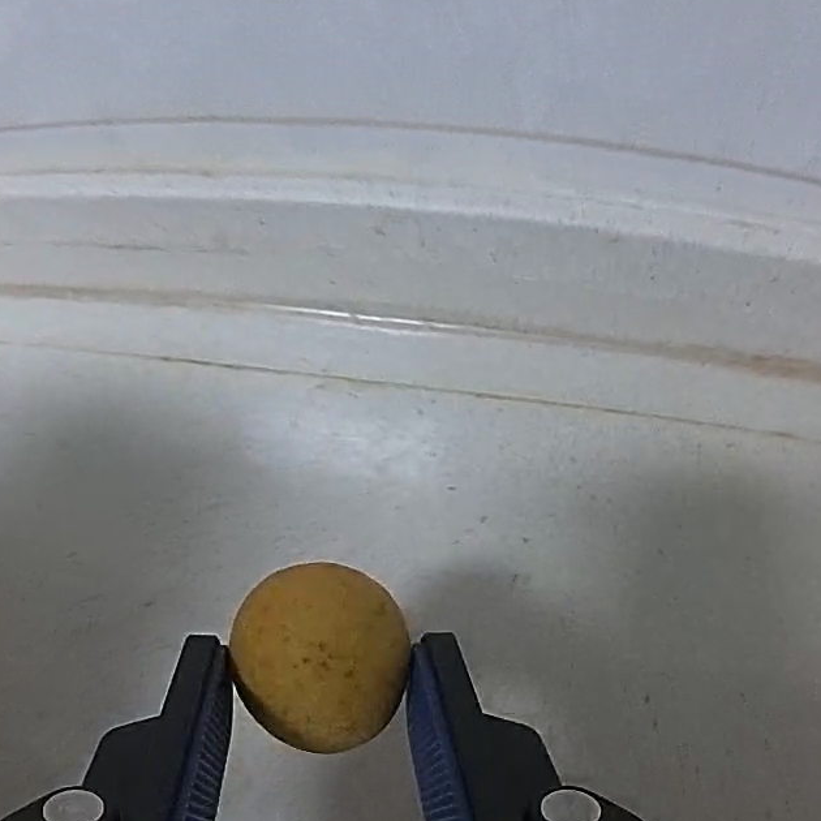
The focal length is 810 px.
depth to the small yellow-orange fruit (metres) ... 0.110
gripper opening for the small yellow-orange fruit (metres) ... 0.026
